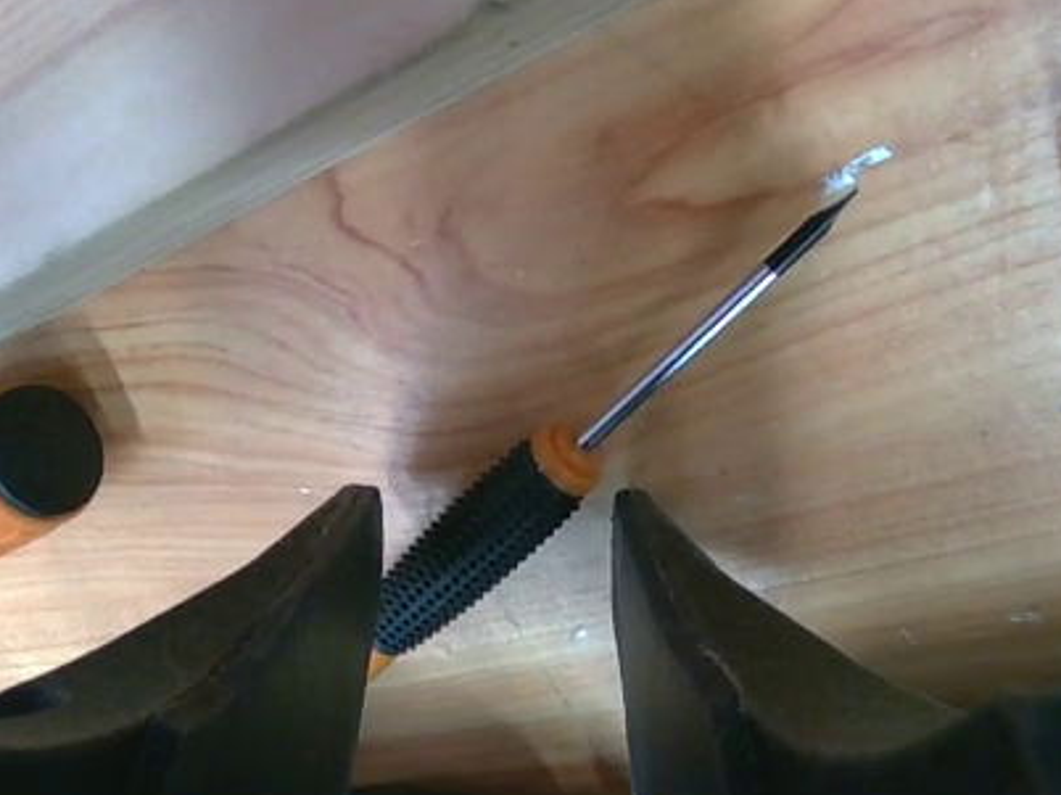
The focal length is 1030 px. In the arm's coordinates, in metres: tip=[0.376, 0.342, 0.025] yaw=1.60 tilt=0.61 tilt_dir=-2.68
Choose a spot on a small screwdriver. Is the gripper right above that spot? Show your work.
Small screwdriver: at (531, 489)
Where the gripper would land: (494, 519)
Gap right in the image ≈ 0.006 m
Gap up in the image ≈ 0.006 m
Image right, in the arm's axes = (cos(yaw), sin(yaw)) = (cos(1.60), sin(1.60)) = (-0.029, 1.000)
Image up, in the arm's axes = (-sin(yaw), cos(yaw)) = (-1.000, -0.029)
Move = gap right * image right + gap up * image up = 0.006 * (-0.029, 1.000) + 0.006 * (-1.000, -0.029) = (-0.006, 0.006) m
Goal = tip + move = (0.376, 0.342) + (-0.006, 0.006) = (0.370, 0.348) m
Length of the move = sqrt((-0.006)^2 + 0.006^2) = 0.008 m
Lined up (within 0.02 m)? 0.008 < 0.02, so yes
